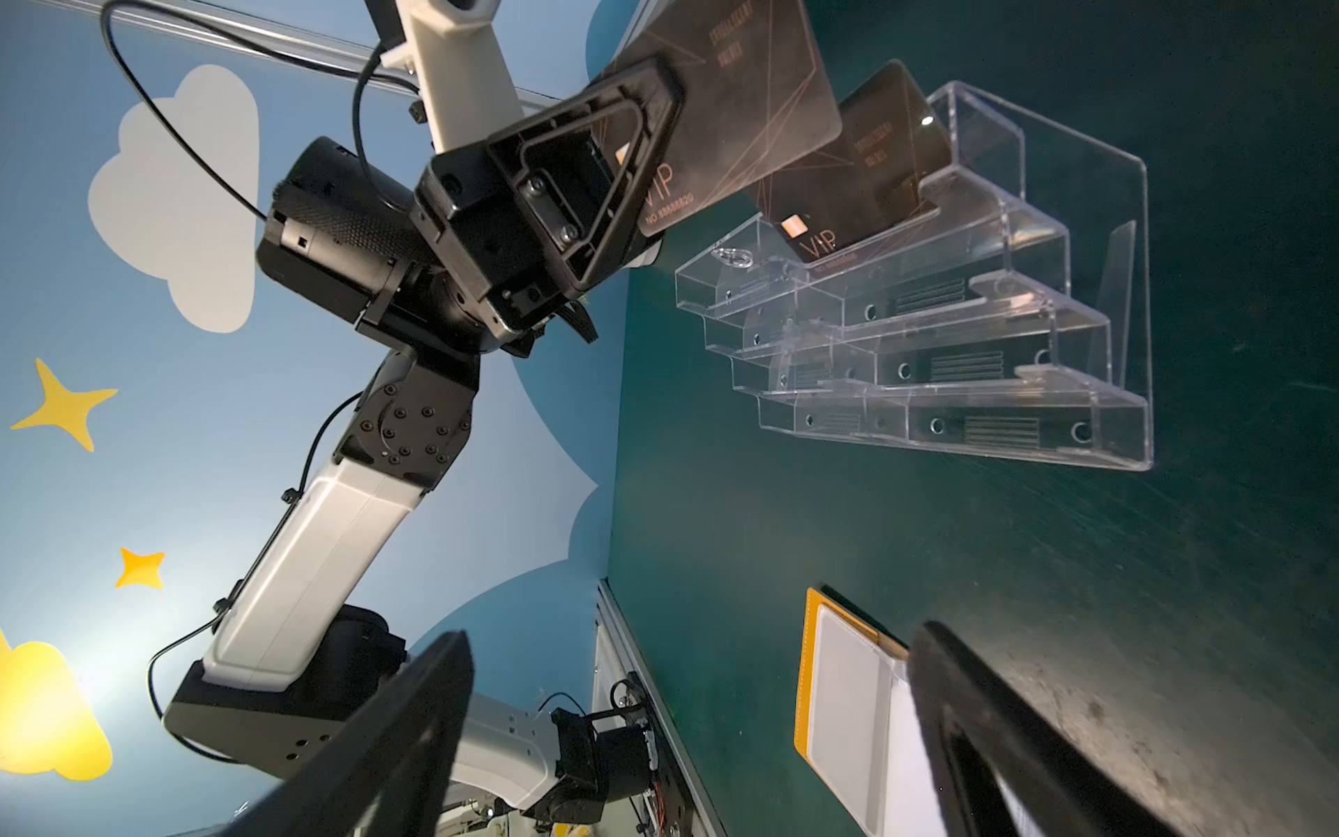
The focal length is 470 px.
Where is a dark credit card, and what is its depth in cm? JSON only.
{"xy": [844, 193], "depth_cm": 18.6}
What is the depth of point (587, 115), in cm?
16.8
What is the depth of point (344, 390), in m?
0.685
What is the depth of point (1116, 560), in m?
0.171
